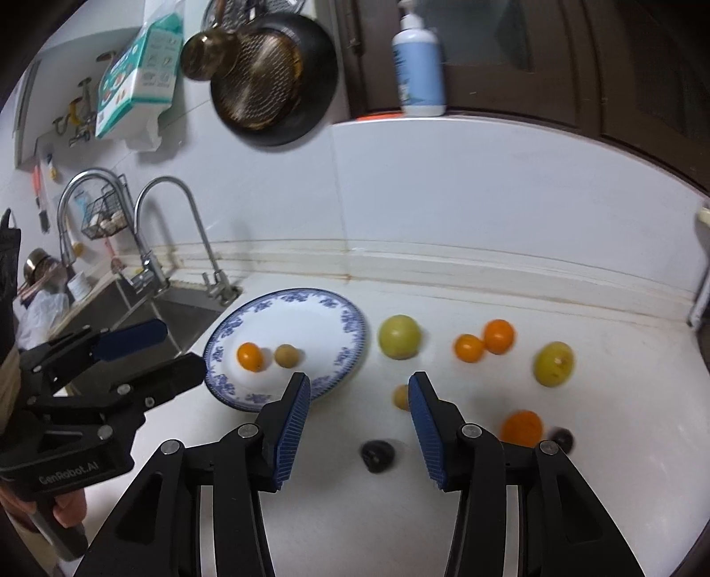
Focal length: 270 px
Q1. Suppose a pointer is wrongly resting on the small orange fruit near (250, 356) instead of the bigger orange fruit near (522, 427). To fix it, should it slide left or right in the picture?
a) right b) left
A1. a)

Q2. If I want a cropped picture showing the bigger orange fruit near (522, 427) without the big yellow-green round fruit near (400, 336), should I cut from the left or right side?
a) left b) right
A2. a)

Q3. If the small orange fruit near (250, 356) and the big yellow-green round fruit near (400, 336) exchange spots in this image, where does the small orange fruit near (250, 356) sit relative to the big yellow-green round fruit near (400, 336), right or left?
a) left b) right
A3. b)

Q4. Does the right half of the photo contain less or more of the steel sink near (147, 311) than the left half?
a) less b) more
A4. a)

